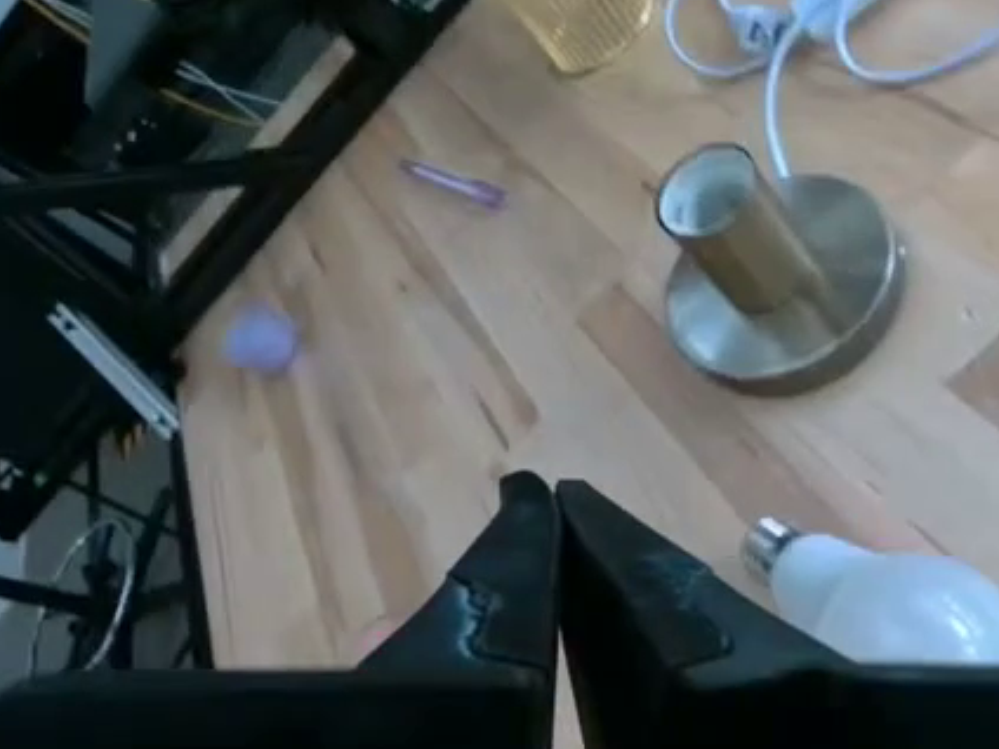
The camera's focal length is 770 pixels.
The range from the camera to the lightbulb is 22 cm.
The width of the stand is 9 cm.
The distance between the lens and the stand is 28 cm.
